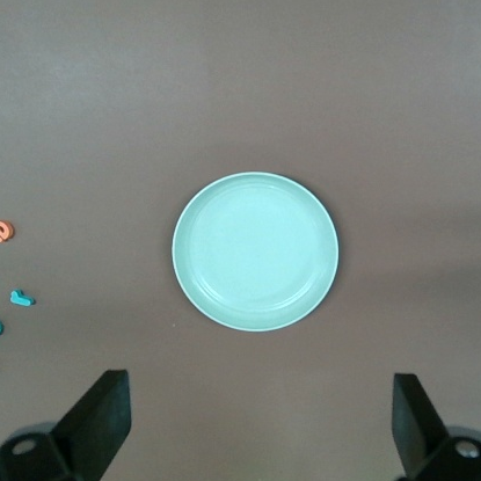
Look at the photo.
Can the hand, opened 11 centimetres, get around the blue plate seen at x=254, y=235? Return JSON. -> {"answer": false}
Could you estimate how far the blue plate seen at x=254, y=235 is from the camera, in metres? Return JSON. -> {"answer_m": 0.553}
